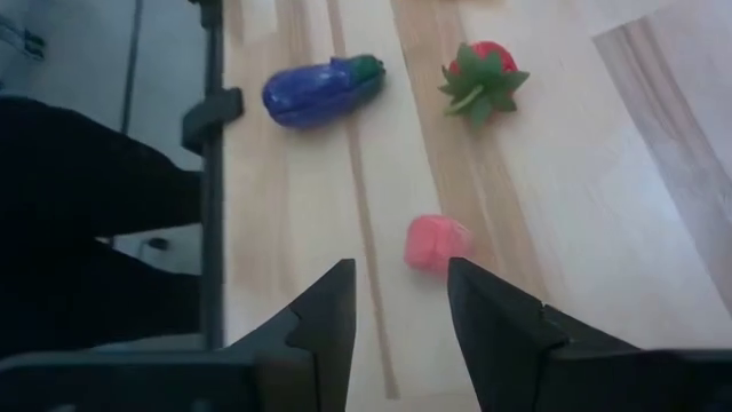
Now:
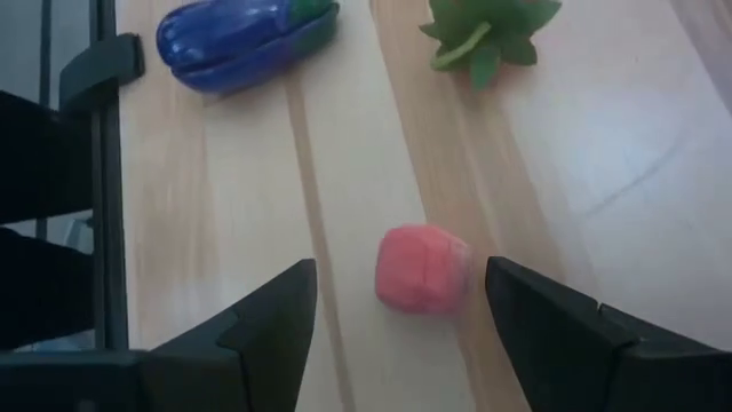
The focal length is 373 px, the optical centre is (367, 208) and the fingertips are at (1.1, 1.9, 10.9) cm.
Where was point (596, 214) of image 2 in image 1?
[559, 214]
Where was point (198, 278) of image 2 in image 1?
[279, 266]
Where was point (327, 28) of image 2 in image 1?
[377, 85]
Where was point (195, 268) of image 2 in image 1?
[277, 258]
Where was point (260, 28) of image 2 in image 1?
[331, 86]
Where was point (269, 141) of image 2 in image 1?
[332, 162]
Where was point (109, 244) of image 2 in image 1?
[213, 243]
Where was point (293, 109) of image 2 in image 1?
[351, 140]
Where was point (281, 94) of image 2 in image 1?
[343, 129]
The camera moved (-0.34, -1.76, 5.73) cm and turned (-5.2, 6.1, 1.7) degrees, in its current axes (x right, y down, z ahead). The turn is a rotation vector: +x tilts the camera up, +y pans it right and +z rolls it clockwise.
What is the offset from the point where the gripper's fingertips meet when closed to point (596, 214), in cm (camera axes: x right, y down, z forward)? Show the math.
In image 1: (559, 214)
Lens distortion: small
Corrected for the turn = (559, 214) rotated by (5.2, -6.1, -1.7) degrees = (511, 176)
Shift in x = 511 - 596 = -85 px
Pixels from centre = 511 - 367 = 144 px
Depth = (focal length · move right - pixels from centre · move ahead) / shift = (373 · (-0.34) - 144 · 5.73) / (-85) = (-126.82 - 825.12) / (-85) = -951.94 / (-85) = 11.2 cm
Right of the camera = (x - centre x) · depth / focal length = (596 - 367) · 11.2 / 373 = 6.9 cm
Down from the camera = (y - centre y) · depth / focal length = (214 - 208) · 11.2 / 373 = 0.2 cm
Offset = (right, down, depth) - fingertips = (6.9, 0.2, 11.2) - (1.1, 1.9, 10.9) = (5.8, -1.7, 0.3) cm
If I closed now, would that point be between the fingertips? no
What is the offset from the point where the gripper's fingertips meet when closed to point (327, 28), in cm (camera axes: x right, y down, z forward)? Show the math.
In image 1: (377, 85)
Lens distortion: small
Corrected for the turn = (377, 85) rotated by (5.2, -6.1, -1.7) degrees = (333, 46)
Shift in y = 46 - 28 = 18 px
Pixels from centre = 46 - 208 = -162 px
Depth = (focal length · move down - pixels from centre · move ahead) / shift = (373 · (-1.76) - (-162) · 5.73) / 18 = (-656.48 - (-928.26)) / 18 = 271.78 / 18 = 15.1 cm
Right of the camera = (x - centre x) · depth / focal length = (327 - 367) · 15.1 / 373 = -1.6 cm
Down from the camera = (y - centre y) · depth / focal length = (28 - 208) · 15.1 / 373 = -7.3 cm
Offset = (right, down, depth) - fingertips = (-1.6, -7.3, 15.1) - (1.1, 1.9, 10.9) = (-2.7, -9.2, 4.2) cm
If I closed now, would that point be between the fingertips? no
